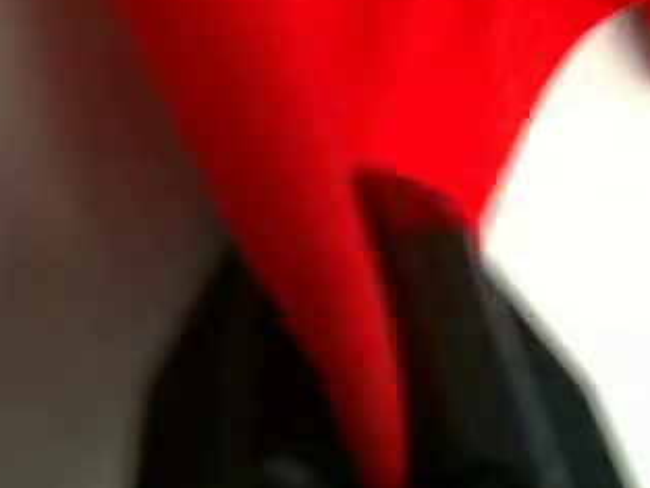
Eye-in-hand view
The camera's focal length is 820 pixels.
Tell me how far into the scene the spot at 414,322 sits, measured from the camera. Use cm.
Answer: 6.2
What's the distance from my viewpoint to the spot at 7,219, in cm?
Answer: 6.8
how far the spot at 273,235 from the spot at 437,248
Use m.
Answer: 0.013
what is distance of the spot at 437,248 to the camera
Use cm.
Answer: 6.6
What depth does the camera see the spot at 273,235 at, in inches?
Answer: 2.5
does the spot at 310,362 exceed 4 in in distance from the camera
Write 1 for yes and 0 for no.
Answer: 0
